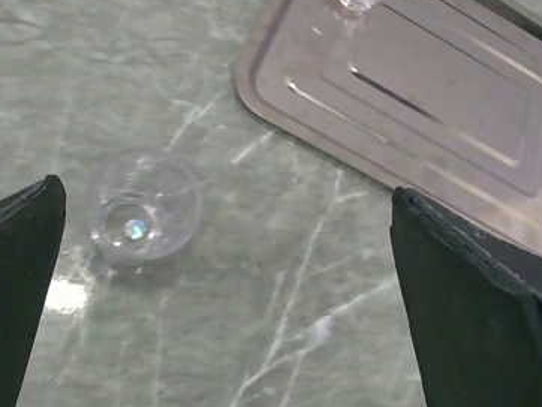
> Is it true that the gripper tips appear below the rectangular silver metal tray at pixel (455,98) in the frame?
Yes.
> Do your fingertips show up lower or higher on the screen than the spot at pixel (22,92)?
Lower.
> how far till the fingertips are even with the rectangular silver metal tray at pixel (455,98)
27.4 centimeters.
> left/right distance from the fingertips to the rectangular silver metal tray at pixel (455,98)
18.6 centimeters to the right.
